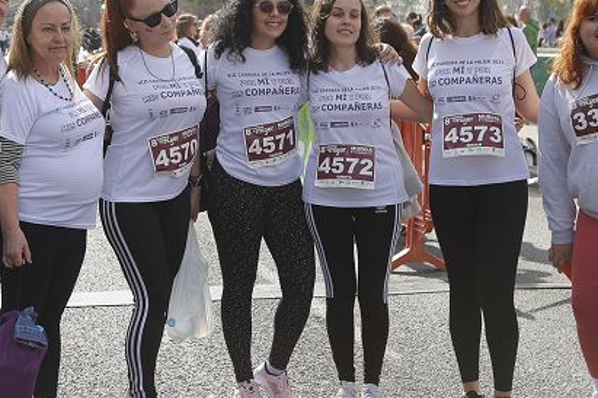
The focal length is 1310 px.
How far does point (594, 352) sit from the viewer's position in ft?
17.3

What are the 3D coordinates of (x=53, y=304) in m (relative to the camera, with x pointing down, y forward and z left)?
(0.41, 5.05, 0.95)

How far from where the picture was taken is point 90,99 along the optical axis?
512 cm

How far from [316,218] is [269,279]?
321 centimetres

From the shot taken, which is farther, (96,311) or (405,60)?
(96,311)

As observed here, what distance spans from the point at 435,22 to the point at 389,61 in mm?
272

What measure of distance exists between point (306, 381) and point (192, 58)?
1.75 meters

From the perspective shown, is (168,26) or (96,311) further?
(96,311)

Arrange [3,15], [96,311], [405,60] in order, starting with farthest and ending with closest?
[96,311] > [405,60] > [3,15]

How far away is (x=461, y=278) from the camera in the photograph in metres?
5.47

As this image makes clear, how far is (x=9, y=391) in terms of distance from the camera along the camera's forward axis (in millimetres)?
4815

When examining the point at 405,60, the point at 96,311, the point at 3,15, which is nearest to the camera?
the point at 3,15

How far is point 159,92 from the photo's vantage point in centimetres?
508

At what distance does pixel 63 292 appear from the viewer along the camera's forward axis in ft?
16.6

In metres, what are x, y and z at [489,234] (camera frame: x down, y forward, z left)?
(0.14, 5.34, -0.76)

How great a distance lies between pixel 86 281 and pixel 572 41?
14.2 ft

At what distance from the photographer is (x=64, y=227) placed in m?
4.91

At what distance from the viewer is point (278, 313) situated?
5.64 metres

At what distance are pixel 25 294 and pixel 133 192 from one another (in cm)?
57

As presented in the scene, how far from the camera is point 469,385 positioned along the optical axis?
5542 mm

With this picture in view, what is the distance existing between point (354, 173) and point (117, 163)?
0.95 meters

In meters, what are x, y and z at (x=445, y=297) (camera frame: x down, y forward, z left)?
(0.60, 8.18, -0.89)
